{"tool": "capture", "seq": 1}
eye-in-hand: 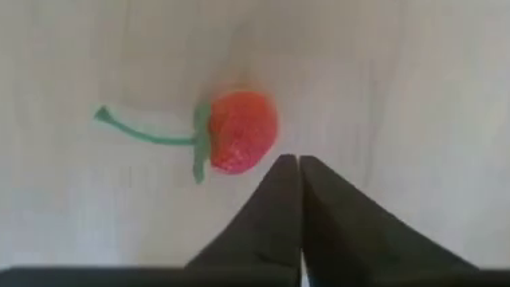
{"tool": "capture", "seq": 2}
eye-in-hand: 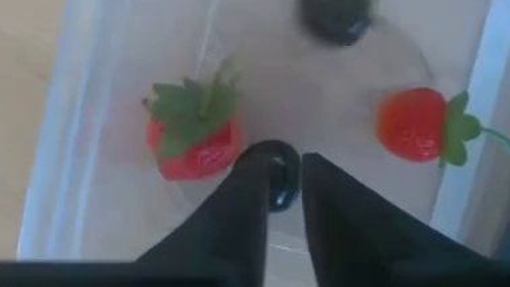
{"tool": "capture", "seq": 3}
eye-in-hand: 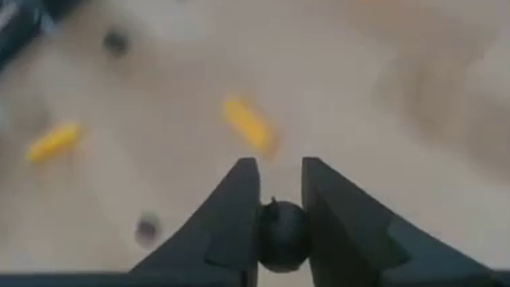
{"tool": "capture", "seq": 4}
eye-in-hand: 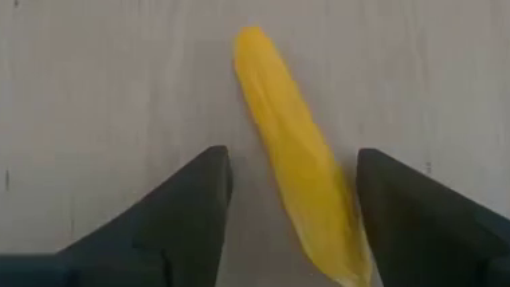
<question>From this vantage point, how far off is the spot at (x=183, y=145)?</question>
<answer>About 10.2 cm.</answer>
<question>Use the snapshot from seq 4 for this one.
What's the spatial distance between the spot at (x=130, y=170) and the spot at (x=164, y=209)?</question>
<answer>About 3.0 cm.</answer>
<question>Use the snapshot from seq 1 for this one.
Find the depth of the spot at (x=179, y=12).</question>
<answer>About 12.3 cm.</answer>
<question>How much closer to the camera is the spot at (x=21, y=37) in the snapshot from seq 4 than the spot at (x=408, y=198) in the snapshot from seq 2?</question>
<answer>7.3 cm.</answer>
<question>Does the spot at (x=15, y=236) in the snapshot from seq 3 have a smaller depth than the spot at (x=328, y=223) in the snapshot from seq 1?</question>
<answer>No.</answer>
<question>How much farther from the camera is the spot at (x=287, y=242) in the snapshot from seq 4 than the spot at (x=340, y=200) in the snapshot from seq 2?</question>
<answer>2.2 cm.</answer>
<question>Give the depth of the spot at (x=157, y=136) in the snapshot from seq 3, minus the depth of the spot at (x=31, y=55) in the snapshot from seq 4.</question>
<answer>28.4 cm.</answer>
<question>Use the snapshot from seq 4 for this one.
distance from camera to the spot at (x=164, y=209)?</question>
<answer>About 7.4 cm.</answer>
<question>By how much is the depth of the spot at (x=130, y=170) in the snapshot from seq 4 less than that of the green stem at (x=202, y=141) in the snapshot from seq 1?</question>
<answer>4.1 cm.</answer>
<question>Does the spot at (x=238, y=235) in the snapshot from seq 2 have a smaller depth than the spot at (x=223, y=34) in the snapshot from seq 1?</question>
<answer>Yes.</answer>
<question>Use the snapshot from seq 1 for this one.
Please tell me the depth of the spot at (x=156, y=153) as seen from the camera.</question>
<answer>About 14.1 cm.</answer>
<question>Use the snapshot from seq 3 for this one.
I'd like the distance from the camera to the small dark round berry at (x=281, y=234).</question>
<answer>About 9.1 cm.</answer>
